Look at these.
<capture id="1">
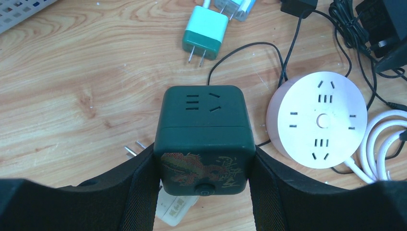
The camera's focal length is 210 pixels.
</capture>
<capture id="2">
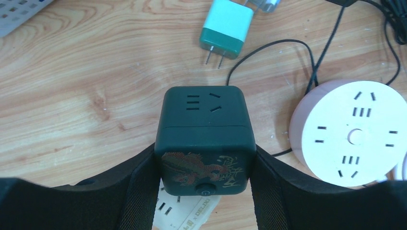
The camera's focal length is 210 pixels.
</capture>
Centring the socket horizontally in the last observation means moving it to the left.
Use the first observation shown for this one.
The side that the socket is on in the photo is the right.
